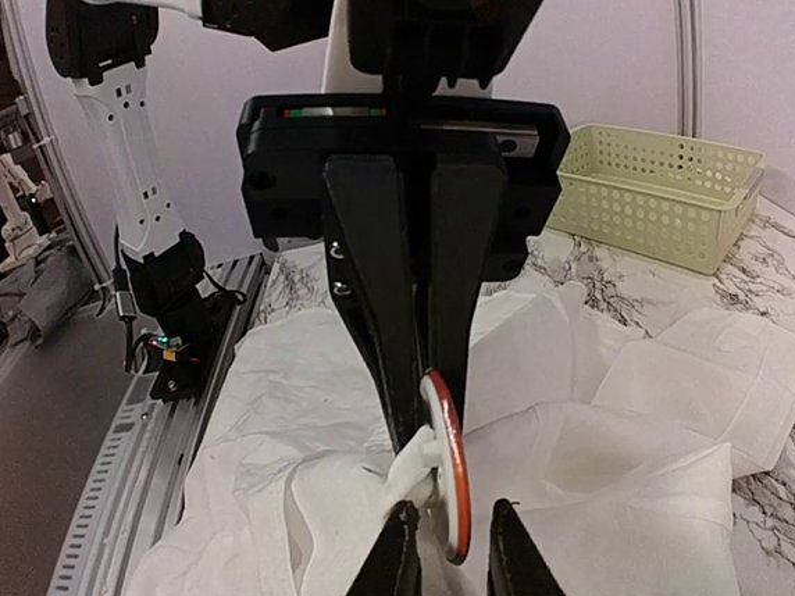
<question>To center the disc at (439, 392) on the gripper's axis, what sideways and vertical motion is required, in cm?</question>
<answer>0.3 centimeters to the left, 2.6 centimeters up</answer>
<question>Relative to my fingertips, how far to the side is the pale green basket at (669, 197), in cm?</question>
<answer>22.1 centimeters to the right</answer>
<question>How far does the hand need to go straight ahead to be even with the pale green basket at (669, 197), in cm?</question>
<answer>36.1 centimeters</answer>
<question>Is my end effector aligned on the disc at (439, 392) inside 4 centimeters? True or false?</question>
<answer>true</answer>
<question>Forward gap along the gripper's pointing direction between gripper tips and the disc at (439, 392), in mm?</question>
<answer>13 millimeters</answer>
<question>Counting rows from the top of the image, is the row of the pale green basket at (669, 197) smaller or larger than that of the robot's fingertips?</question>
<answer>smaller</answer>
